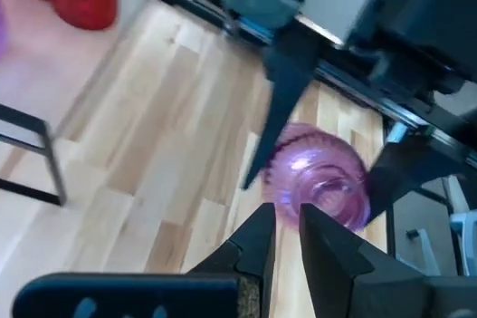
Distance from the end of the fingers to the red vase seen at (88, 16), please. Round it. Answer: 0.29 meters.
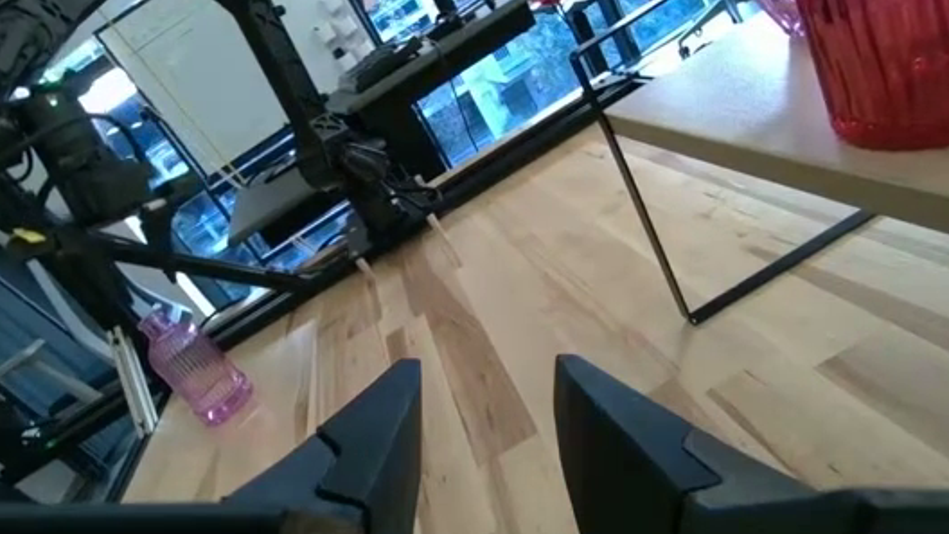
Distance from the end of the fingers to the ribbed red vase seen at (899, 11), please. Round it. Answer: 0.13 meters.
